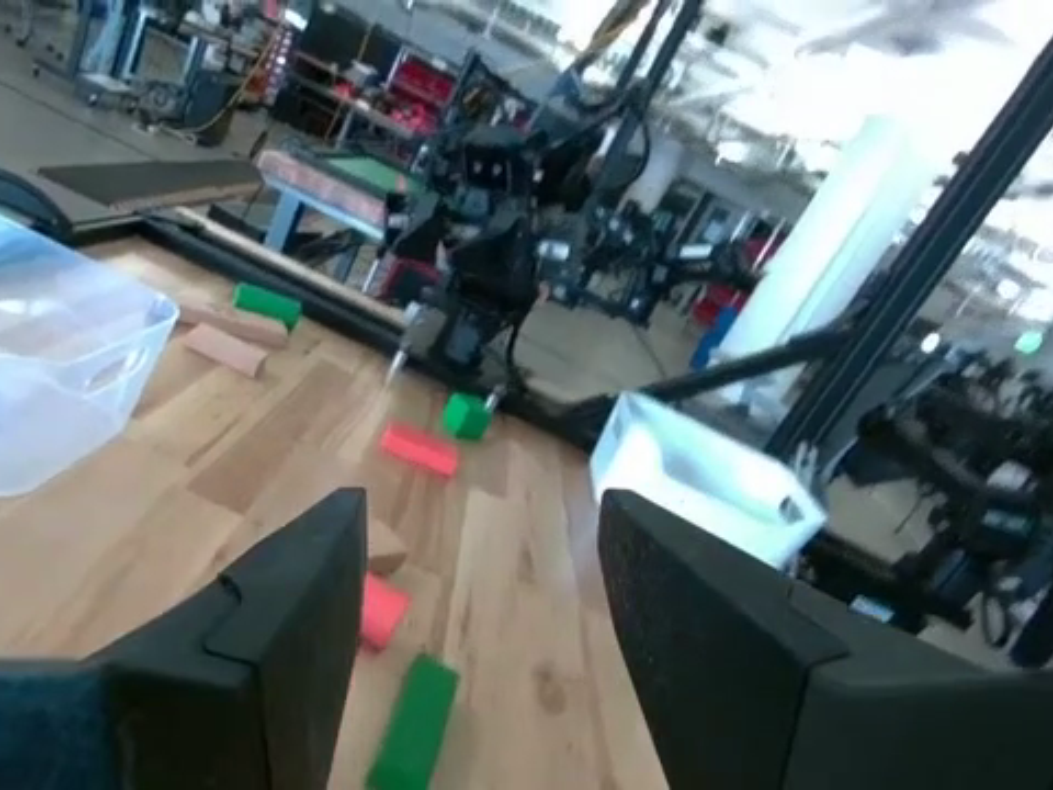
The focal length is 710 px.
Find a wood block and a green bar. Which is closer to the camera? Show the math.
Wood block: at (209, 341), depth ≈ 58.8 cm
Green bar: at (428, 679), depth ≈ 33.3 cm
Compare the depths: 33.3 < 58.8
Closer: green bar
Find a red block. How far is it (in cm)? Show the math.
Position in the image: (409, 442)
Endpoints: (383, 434), (457, 461)
Span in the image = √((457 - 383)² + (461 - 434)²) = 79 px
Physical span ≈ 6.4 cm
Depth = focal length · physical span / span in the image = 710 · 6.4 / 79 = 57.5 cm
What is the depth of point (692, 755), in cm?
8.0
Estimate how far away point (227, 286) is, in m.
0.737
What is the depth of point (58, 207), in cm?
61.3
